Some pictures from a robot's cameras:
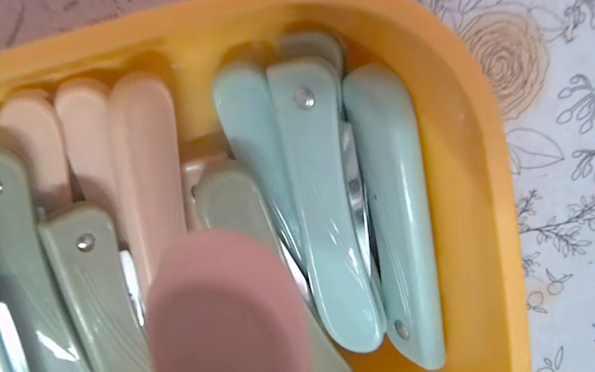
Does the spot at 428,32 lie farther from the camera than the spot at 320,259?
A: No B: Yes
A
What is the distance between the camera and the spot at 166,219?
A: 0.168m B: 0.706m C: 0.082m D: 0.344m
A
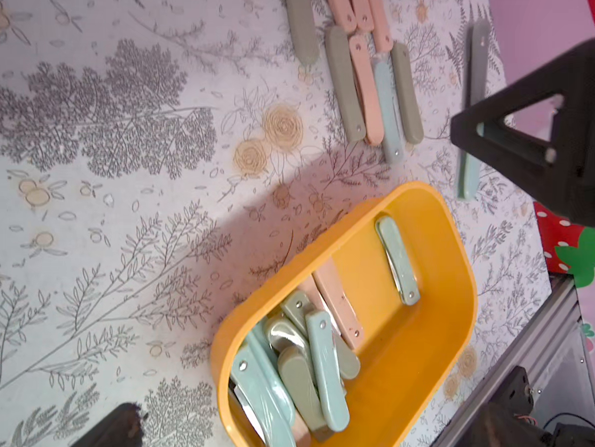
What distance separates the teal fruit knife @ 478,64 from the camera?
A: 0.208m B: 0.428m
B
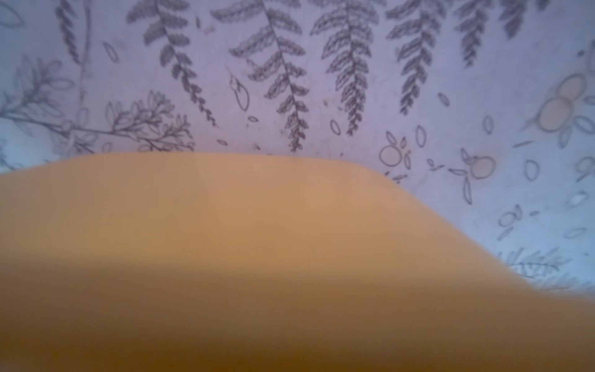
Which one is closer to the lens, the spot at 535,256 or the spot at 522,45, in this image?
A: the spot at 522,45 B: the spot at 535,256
A
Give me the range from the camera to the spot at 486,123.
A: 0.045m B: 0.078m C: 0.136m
B
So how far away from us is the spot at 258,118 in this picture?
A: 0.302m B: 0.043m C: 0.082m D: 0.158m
C
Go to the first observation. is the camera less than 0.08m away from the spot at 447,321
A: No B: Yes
A
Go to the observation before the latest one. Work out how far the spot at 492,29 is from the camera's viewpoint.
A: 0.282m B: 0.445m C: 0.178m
B
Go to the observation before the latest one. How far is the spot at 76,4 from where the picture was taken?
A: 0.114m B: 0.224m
B
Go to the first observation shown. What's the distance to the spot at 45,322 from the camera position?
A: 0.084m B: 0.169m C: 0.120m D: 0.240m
B
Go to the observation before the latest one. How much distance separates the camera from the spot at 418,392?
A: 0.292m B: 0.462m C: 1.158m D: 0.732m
A
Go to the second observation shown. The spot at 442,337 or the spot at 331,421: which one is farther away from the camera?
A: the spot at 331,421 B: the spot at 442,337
B
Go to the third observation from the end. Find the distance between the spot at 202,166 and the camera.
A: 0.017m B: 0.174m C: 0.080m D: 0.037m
B
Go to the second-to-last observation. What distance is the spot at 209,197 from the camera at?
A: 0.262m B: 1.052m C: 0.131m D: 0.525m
A
